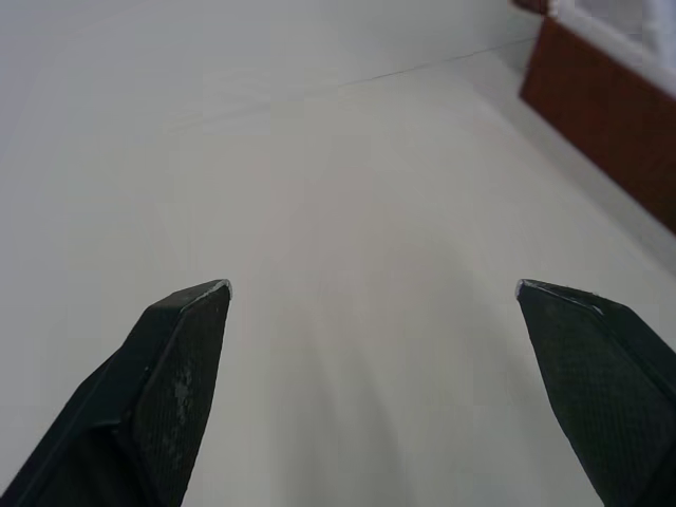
The distance from the camera to the surface at 638,410 is 6.1 centimetres.
The direct distance between the surface at 638,410 and the surface at 632,43 works out to 20.9 centimetres.
The distance between the lens and the surface at 567,326 is 7.9 centimetres.
The surface at 200,301 sits 8.0 centimetres from the camera.
In camera coordinates, the surface at 655,485 has a depth of 5.9 centimetres.
Along the camera's viewing axis, the surface at 632,43 is 19.9 centimetres out.
Measured from the camera, the farther of the surface at 344,336 and the surface at 562,126 is the surface at 562,126.
